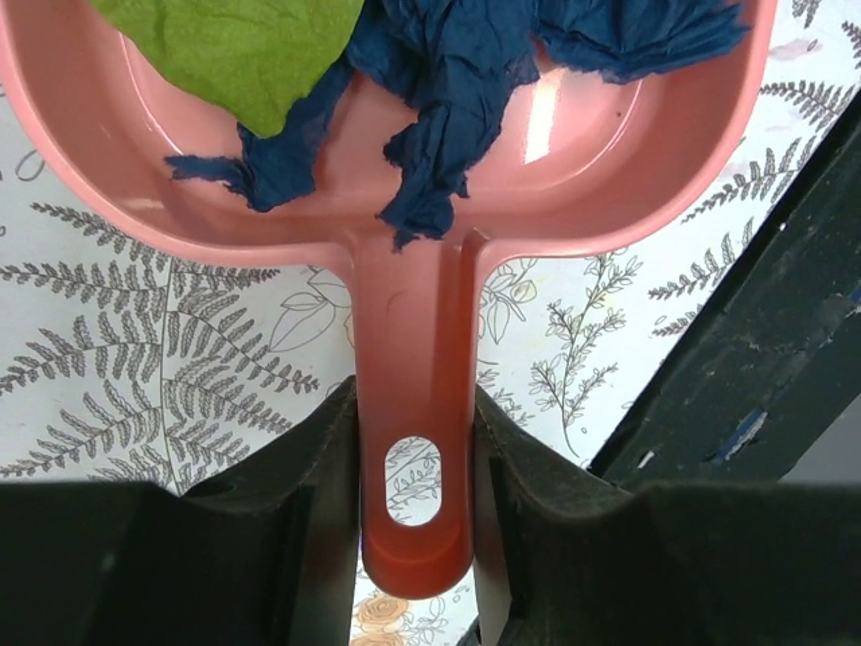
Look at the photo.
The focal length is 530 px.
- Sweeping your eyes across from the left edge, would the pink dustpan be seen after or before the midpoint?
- after
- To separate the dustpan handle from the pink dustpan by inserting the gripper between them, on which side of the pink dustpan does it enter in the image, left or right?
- left
